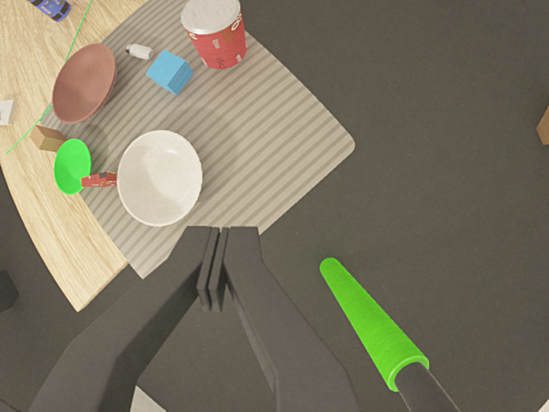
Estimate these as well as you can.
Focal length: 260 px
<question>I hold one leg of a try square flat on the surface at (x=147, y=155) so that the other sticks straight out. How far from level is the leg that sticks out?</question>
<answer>54 degrees.</answer>
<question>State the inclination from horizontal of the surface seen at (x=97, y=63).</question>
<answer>30 degrees.</answer>
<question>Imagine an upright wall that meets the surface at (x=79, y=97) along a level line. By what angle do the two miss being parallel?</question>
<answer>88 degrees.</answer>
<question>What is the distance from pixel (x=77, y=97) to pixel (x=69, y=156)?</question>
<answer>4 in.</answer>
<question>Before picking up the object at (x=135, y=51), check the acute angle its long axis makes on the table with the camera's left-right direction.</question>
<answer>25 degrees.</answer>
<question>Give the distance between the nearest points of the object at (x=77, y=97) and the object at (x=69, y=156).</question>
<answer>1 in.</answer>
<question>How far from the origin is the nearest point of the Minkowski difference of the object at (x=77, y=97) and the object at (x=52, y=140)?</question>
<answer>1 in.</answer>
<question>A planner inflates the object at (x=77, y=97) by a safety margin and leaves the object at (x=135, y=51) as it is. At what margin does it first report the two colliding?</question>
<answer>1 in.</answer>
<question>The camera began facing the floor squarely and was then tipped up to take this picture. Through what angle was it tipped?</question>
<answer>4 degrees.</answer>
